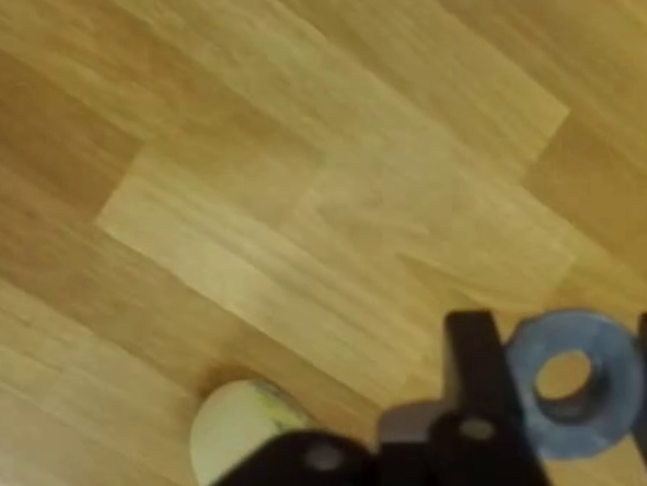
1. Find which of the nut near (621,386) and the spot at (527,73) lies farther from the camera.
spot at (527,73)
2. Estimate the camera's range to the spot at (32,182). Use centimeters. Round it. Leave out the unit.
30
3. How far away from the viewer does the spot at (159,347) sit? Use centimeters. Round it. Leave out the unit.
32
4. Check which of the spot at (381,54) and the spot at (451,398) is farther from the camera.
spot at (381,54)
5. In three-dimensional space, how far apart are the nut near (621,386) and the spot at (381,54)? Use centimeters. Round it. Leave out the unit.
16
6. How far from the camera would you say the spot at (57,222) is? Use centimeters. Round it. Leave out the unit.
30
